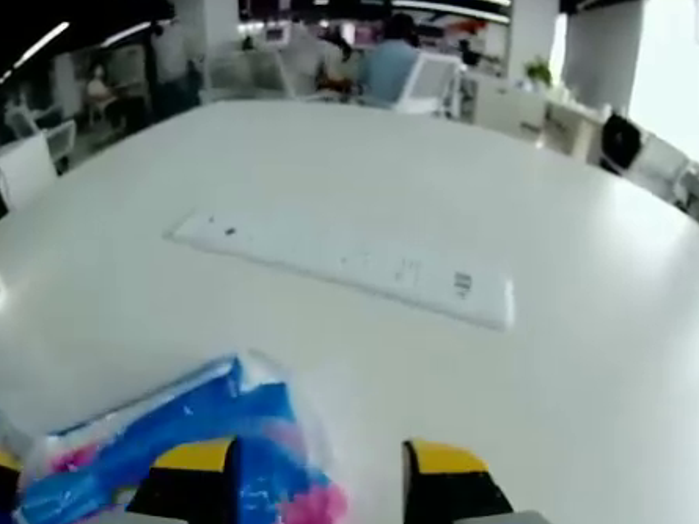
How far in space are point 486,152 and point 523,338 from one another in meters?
0.408

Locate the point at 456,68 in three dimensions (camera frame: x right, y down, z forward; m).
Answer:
(0.719, -1.275, 1.836)

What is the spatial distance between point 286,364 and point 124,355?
0.356 ft

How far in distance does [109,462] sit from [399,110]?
191.9 centimetres

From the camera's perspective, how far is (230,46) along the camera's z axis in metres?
3.277

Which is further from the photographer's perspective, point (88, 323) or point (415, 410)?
point (88, 323)

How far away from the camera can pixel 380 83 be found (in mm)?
1698

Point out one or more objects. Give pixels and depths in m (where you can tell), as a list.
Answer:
- power strip (349,267): 0.251 m
- tissue pack (162,425)

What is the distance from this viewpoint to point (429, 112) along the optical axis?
1940 millimetres

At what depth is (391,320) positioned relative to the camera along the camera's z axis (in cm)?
21.1

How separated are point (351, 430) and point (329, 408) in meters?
0.017

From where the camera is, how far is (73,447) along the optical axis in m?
0.109

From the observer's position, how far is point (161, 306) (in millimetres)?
208

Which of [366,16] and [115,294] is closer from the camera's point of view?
[115,294]

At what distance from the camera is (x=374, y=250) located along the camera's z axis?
269 mm

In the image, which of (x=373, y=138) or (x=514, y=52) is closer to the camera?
(x=373, y=138)

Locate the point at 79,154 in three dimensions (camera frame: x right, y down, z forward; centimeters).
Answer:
(-280.9, -126.0, 255.2)

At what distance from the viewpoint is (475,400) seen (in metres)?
0.165
